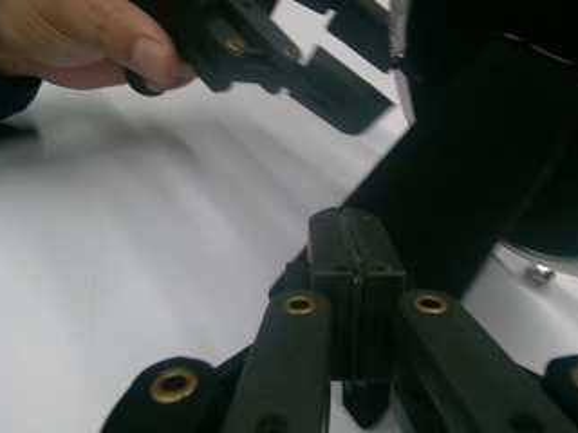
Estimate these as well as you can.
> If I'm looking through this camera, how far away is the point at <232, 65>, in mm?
156 mm
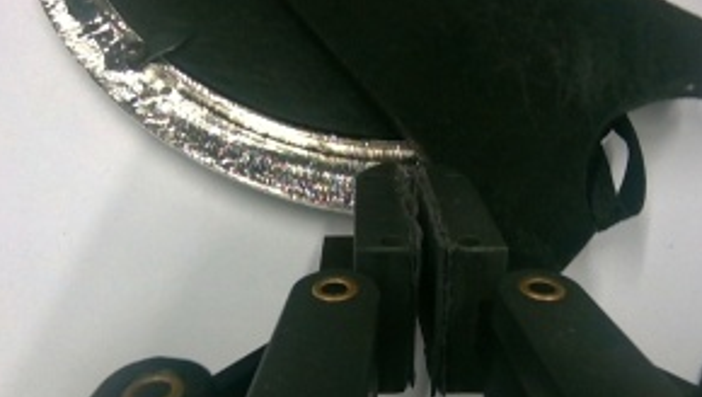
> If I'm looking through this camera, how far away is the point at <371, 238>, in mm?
80 mm
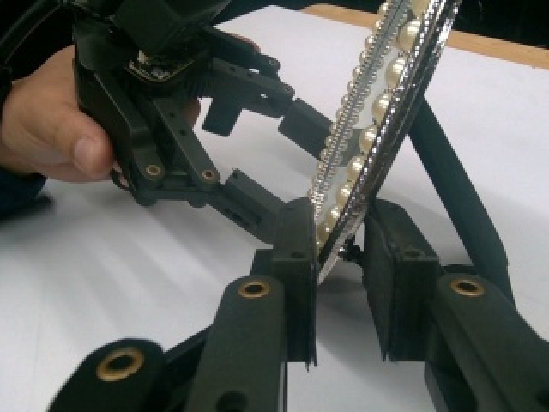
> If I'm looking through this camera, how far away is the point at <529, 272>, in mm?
191 mm
